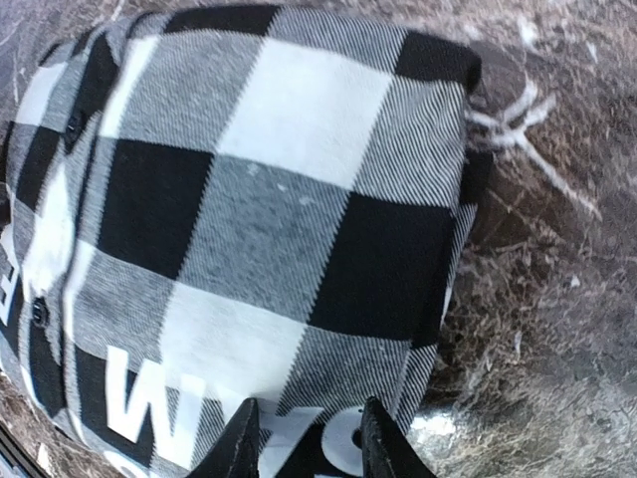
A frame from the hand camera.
Stitching this image onto the right end of a panorama, would the black button seen at (38, 309) sit nearer the stitch line than the far edge?
(A) no (B) yes
-> B
When the black button seen at (38, 309) is dragged toward the photo's centre, which side of it leads, left or right?
(A) right (B) left
-> A
